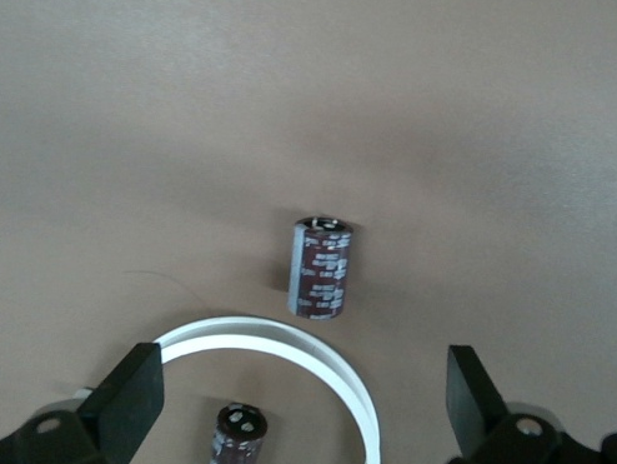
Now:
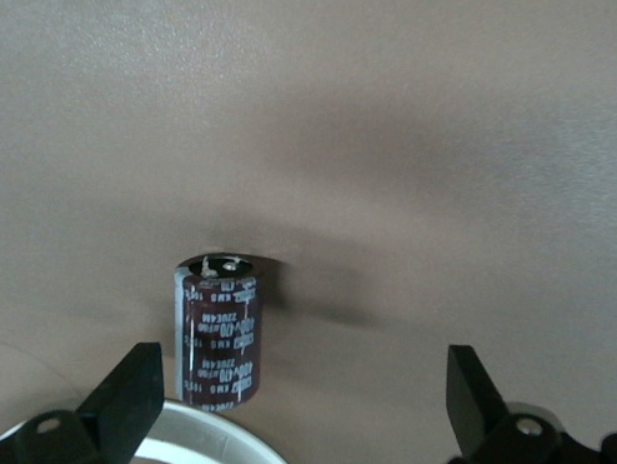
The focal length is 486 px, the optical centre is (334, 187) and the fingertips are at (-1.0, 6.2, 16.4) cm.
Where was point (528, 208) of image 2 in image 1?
[530, 195]
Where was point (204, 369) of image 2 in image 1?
[313, 291]
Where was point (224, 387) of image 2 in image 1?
[325, 303]
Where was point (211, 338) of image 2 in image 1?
[320, 270]
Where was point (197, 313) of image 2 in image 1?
[313, 252]
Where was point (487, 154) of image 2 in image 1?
[503, 157]
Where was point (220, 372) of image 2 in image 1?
[324, 293]
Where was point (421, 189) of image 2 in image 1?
[455, 180]
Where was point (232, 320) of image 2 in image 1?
[335, 259]
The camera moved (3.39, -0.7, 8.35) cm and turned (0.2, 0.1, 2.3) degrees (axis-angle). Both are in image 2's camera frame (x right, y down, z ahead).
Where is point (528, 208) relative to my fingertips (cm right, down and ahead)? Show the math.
Match in image 1: (530, 195)
Lens distortion: small
With the camera's turn undone = (530, 195) rotated by (-0.2, -0.1, -2.3) degrees = (529, 189)
Disparity in y = 189 − 208 = -19 px
Pixels from centre = 189 − 187 = 2 px
Depth = (focal length × move down − pixels from centre × move ahead) / disparity = (486 × (-0.7) − 2 × 8.35) / (-19) = (-340.2 − 16.7) / (-19) = -356.9 / (-19) = 18.8 cm
Right of the camera = (x − centre x) × depth / focal length = (528 − 334) × 18.8 / 486 = 7.5 cm
Down from the camera = (y − centre y) × depth / focal length = (208 − 187) × 18.8 / 486 = 0.8 cm
Offset = (right, down, depth) − fingertips = (7.5, 0.8, 18.8) − (-1.0, 6.2, 16.4) = (8.5, -5.4, 2.4) cm
Is that point where the fingertips would close? no
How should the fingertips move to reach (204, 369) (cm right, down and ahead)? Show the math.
Match in image 1: (313, 291)
Lens distortion: small
With the camera's turn undone = (313, 291) rotated by (-0.2, -0.1, -2.3) degrees = (316, 294)
Disparity in x = 316 − 204 = 112 px
Pixels from centre = 316 − 334 = -18 px
Depth = (focal length × move right − pixels from centre × move ahead) / disparity = (486 × 3.39 − (-18) × 8.35) / 112 = (1647.54 − (-150.3)) / 112 = 1797.84 / 112 = 16.1 cm
Right of the camera = (x − centre x) × depth / focal length = (204 − 334) × 16.1 / 486 = -4.3 cm
Down from the camera = (y − centre y) × depth / focal length = (369 − 187) × 16.1 / 486 = 6.0 cm
Offset = (right, down, depth) − fingertips = (-4.3, 6.0, 16.1) − (-1.0, 6.2, 16.4) = (-3.3, -0.2, -0.3) cm
Is that point where the fingertips would close? maybe
